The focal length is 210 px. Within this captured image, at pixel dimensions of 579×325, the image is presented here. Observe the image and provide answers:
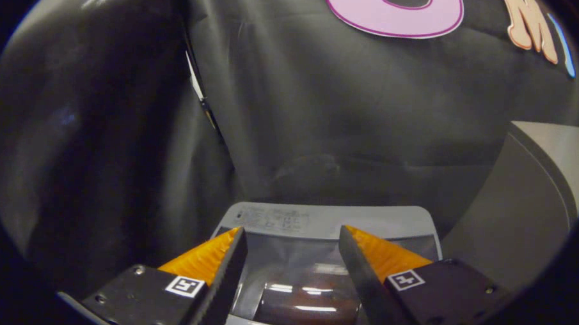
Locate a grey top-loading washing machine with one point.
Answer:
(327,218)

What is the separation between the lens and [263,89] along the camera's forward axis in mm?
266

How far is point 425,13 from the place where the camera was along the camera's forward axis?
0.145 m

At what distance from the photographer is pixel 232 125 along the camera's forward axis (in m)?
0.307

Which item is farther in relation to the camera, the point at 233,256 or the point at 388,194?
the point at 388,194

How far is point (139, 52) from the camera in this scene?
0.201 meters

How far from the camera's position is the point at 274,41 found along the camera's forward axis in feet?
0.726

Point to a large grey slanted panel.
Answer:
[532,198]

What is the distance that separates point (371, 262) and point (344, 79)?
229 mm

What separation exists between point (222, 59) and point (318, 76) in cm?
13.6

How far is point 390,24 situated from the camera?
17.4 cm

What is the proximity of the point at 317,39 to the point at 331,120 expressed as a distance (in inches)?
4.88

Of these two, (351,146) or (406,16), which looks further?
(351,146)

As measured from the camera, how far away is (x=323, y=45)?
0.214 metres

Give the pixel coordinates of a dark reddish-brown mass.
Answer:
(307, 308)

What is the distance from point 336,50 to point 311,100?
0.082m

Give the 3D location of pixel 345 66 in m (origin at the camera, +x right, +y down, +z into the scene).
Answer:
(0.069, -0.135, 0.225)

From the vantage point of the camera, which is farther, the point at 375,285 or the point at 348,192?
the point at 348,192

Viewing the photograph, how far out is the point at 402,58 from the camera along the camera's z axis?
0.200 metres

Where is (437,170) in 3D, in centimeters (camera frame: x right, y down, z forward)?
(24.1, 2.0, 28.0)
